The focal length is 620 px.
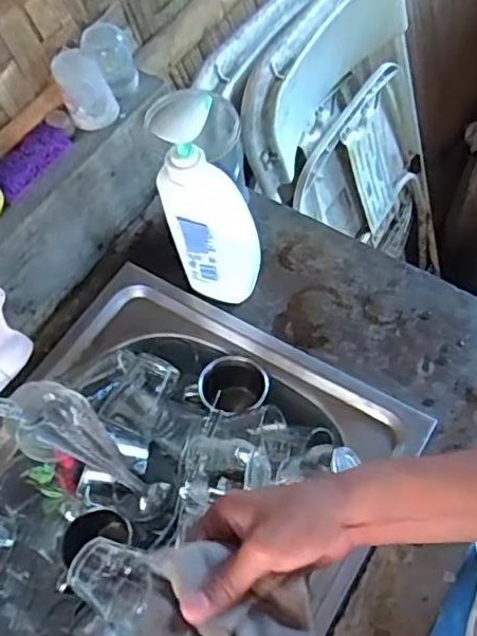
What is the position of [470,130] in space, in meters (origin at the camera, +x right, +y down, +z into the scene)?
(0.596, -0.473, 1.547)

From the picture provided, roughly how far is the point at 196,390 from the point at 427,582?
0.30 metres

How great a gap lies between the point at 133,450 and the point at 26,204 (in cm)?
27.5

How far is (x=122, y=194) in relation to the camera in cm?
76.9

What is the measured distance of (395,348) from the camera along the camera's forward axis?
67.5 centimetres

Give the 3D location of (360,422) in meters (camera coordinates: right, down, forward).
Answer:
(0.130, 0.111, 0.636)

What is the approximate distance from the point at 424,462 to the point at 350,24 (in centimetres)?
81.2

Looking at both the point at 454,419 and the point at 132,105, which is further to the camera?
the point at 132,105

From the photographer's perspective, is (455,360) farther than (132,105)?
No

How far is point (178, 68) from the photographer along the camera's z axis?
845 mm

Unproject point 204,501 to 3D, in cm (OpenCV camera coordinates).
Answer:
(-2.7, 16.5, 55.3)

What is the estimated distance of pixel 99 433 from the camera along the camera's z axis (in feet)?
2.00

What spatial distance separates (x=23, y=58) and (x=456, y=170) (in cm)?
122.7

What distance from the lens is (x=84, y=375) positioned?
704 millimetres

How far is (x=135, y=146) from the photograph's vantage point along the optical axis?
748 mm

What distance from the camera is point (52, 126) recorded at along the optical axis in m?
0.72

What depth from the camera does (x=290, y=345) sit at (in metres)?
0.68

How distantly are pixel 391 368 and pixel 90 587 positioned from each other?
364mm

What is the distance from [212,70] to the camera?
826 millimetres

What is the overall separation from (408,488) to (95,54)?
55.8 centimetres
